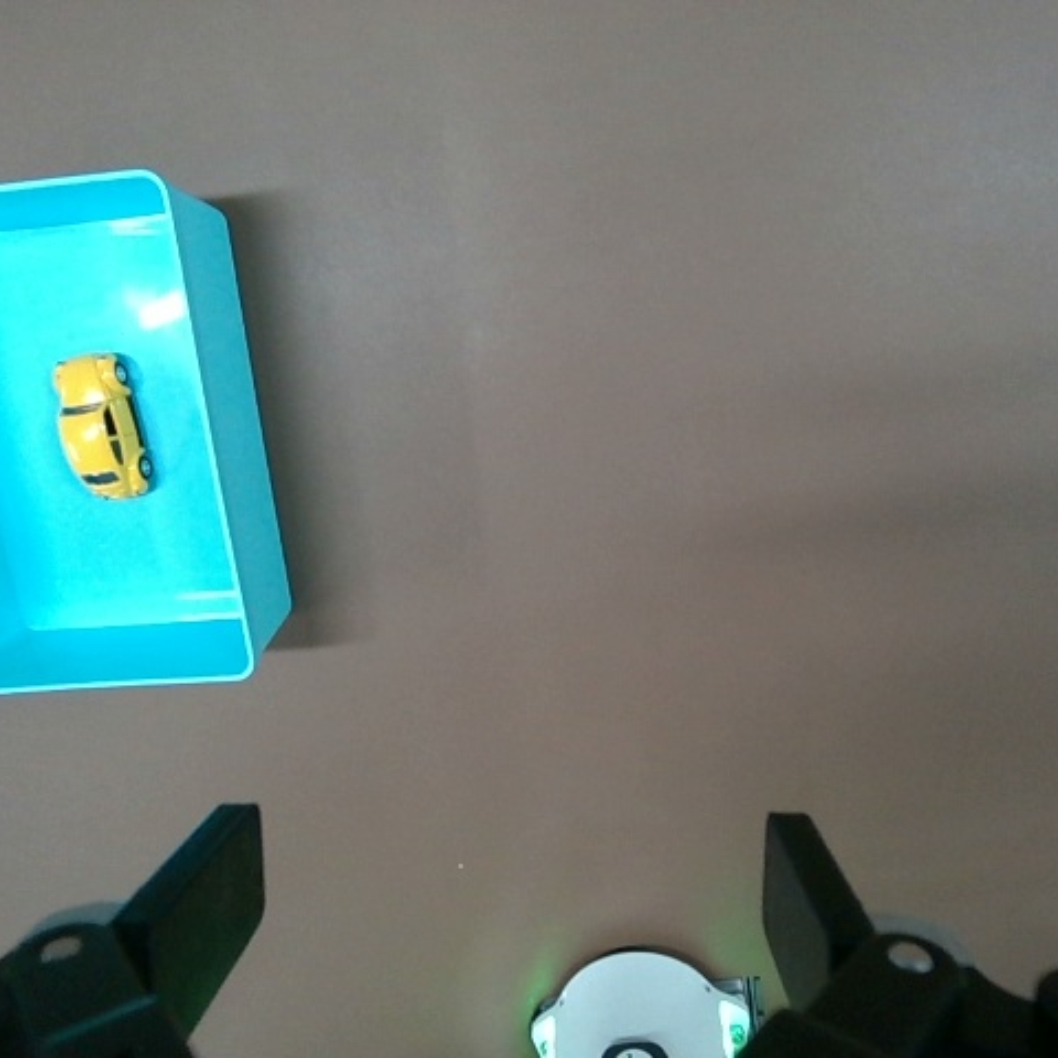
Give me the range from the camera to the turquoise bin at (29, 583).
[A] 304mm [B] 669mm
B
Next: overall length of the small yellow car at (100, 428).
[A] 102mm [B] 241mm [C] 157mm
A
